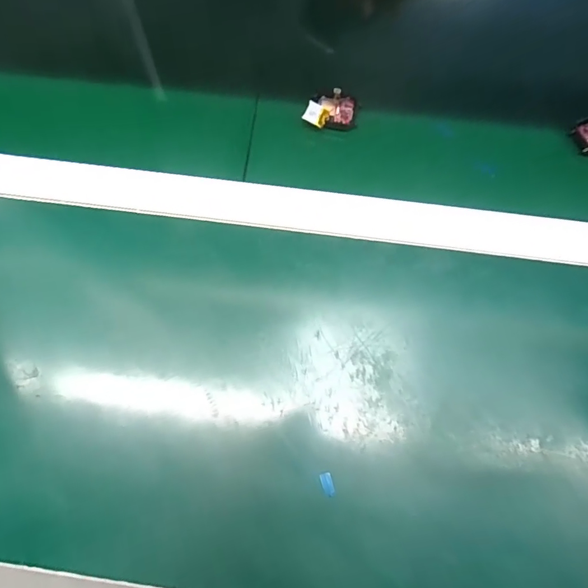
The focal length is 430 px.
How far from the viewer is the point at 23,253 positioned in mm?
486

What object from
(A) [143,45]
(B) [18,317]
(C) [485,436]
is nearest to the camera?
(C) [485,436]

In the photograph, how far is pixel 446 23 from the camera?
110.0cm

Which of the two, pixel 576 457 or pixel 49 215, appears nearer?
pixel 576 457

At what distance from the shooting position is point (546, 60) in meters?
1.421

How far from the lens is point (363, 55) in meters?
1.139

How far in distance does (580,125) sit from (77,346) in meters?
0.623

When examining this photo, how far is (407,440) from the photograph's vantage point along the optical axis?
345mm

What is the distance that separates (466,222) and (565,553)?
0.970ft

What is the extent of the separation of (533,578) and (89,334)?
1.747 feet

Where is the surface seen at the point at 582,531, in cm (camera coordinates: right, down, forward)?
(22.3, 18.8, 34.3)

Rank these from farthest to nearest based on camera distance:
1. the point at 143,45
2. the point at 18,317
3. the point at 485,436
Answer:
the point at 143,45 → the point at 18,317 → the point at 485,436

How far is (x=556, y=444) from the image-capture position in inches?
14.00

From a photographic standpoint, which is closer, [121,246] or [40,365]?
[40,365]

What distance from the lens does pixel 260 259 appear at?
589mm

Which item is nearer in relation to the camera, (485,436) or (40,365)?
(485,436)

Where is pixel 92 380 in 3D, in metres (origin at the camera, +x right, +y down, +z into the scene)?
(-0.270, 0.117, 0.547)

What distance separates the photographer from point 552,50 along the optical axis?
1408mm

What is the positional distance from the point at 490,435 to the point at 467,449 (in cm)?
2.3

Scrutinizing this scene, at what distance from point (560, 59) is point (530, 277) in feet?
4.335

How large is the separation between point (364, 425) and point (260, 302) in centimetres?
28.5

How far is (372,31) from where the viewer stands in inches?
43.23

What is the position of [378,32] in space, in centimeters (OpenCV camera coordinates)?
(20.1, -63.6, 110.1)
